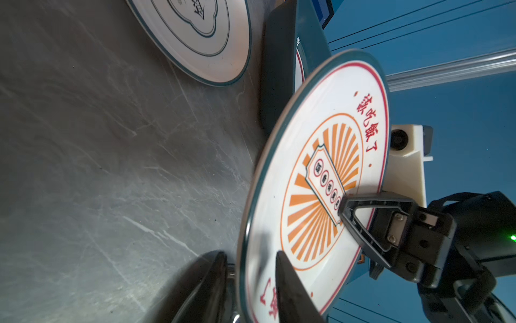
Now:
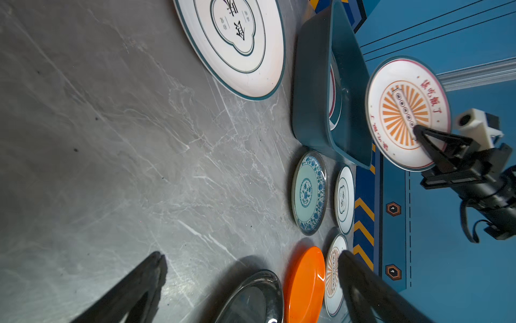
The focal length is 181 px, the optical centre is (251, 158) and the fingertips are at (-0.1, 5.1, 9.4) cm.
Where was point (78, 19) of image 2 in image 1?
out of view
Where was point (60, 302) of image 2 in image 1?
out of view
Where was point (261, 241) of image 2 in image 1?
[226, 234]
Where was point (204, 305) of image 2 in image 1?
[159, 308]
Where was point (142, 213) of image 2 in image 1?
[73, 210]
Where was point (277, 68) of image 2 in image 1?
[243, 55]
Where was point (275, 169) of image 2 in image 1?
[242, 161]
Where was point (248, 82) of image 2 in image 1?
[210, 66]
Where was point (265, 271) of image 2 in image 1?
[231, 266]
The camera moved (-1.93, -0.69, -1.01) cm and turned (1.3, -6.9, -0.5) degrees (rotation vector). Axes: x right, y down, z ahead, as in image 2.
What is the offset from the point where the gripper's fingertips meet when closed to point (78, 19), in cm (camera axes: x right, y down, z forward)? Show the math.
Match in image 1: out of view, so can't triangulate
Depth by eye ≈ 12.3 cm
Right of the camera ≈ -11.8 cm
Down from the camera ≈ -8.9 cm
Offset = (right, down, depth) − fingertips = (-11.8, -8.9, 12.3) − (-0.1, 5.1, 9.4) = (-11.7, -14.0, 2.9) cm
Between the fingers? no
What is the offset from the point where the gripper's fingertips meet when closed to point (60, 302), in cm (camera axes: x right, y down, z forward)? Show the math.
Match in image 1: out of view, so can't triangulate
Depth by eye ≈ 11.5 cm
Right of the camera ≈ -12.2 cm
Down from the camera ≈ 8.6 cm
Offset = (right, down, depth) − fingertips = (-12.2, 8.6, 11.5) − (-0.1, 5.1, 9.4) = (-12.1, 3.5, 2.1) cm
Between the fingers? no
